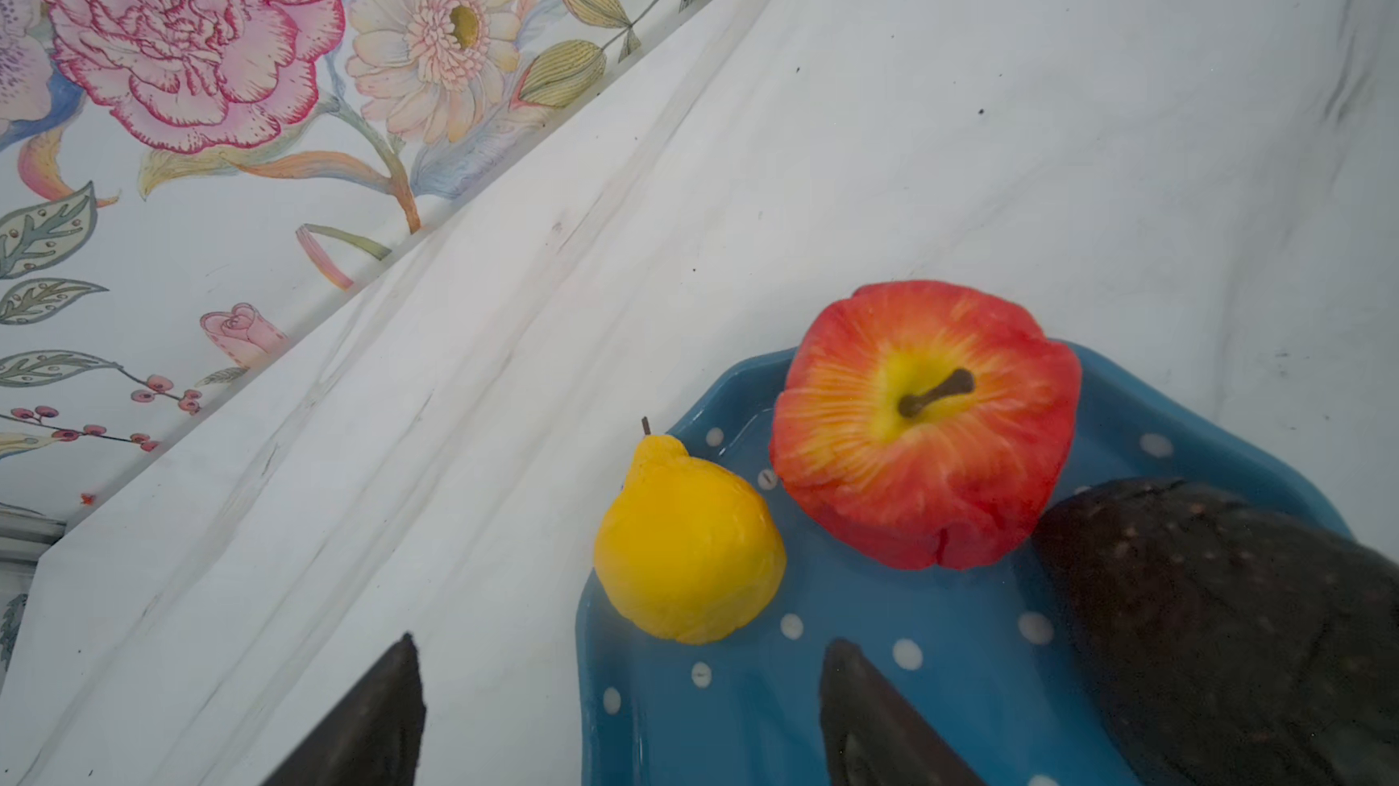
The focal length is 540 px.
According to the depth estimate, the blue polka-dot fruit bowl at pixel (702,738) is 17 cm from the camera.
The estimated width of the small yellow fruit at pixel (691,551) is 5 cm.
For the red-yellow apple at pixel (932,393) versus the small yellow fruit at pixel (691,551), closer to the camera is the red-yellow apple.
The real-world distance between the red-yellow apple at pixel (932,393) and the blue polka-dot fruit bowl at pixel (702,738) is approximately 12 cm.
